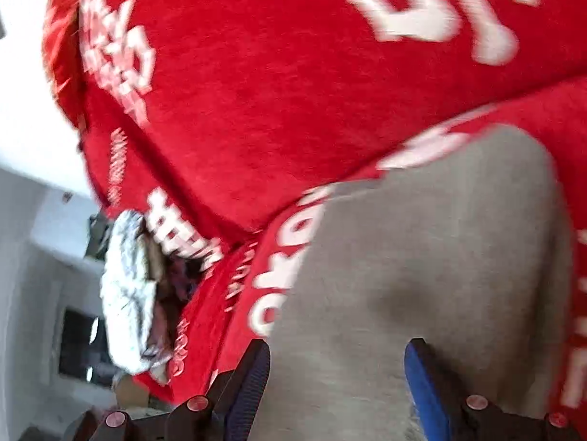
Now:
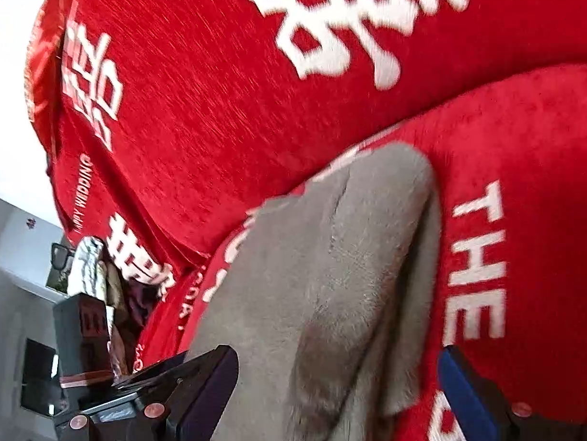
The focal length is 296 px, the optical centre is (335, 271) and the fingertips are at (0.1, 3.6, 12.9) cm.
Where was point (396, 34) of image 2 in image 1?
[514, 2]
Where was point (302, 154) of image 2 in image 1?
[382, 131]
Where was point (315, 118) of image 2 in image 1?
[401, 91]
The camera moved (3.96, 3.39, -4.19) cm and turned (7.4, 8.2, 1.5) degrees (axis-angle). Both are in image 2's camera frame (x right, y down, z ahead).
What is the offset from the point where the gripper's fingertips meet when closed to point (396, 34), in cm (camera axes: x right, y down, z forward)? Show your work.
In image 1: (514, 2)
Lens distortion: too large to triangulate
Estimated depth ≈ 17.2 cm
Right of the camera ≈ 4.8 cm
Down from the camera ≈ -18.5 cm
From the fingertips = (right, down, depth) - fingertips = (4.8, -18.5, 17.2) - (0.1, 3.6, 12.9) = (4.7, -22.1, 4.3) cm
If I closed now, would that point be between the fingertips? no
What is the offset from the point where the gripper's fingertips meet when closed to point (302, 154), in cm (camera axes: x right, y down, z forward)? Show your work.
In image 1: (382, 131)
Lens distortion: too large to triangulate
Estimated depth ≈ 31.9 cm
Right of the camera ≈ -3.8 cm
Down from the camera ≈ -13.4 cm
From the fingertips = (right, down, depth) - fingertips = (-3.8, -13.4, 31.9) - (0.1, 3.6, 12.9) = (-3.9, -17.0, 19.0) cm
If I closed now, would that point be between the fingertips? no
